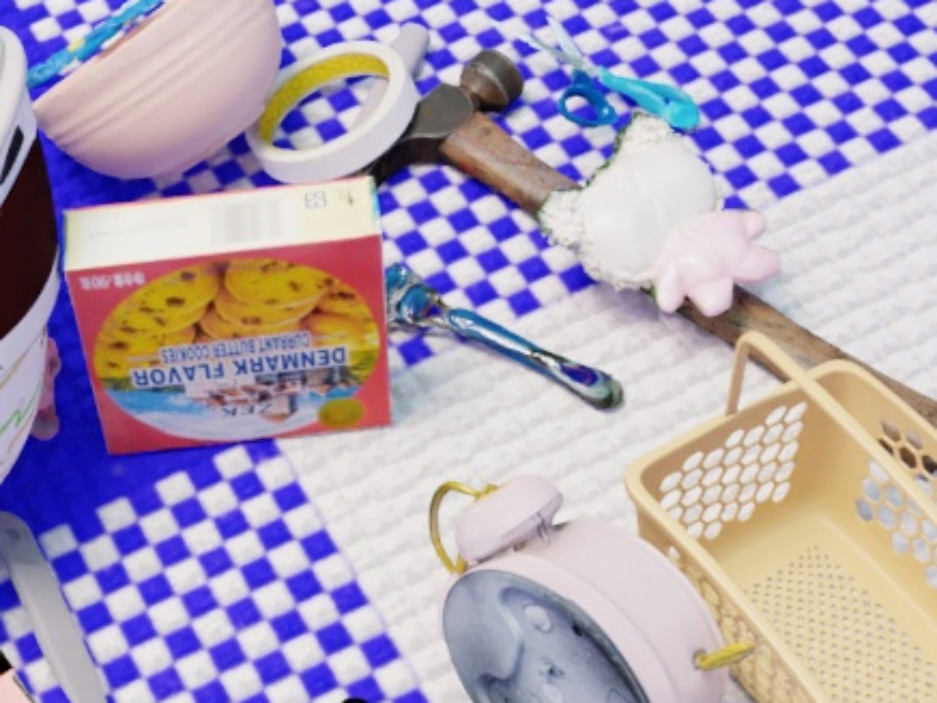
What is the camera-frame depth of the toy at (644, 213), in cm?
96.4
